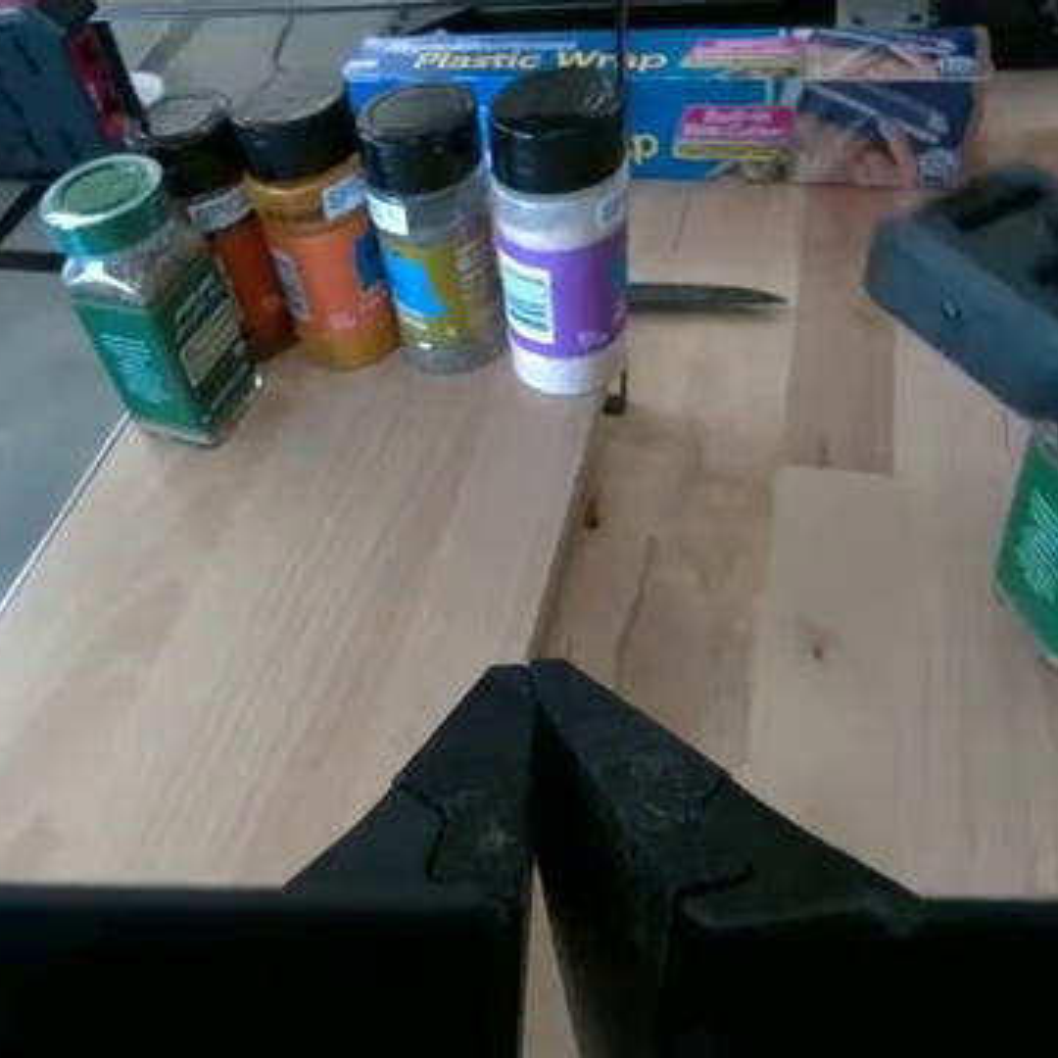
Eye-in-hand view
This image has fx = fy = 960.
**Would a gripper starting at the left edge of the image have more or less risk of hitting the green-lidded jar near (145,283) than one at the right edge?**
More.

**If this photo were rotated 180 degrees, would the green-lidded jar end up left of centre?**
No.

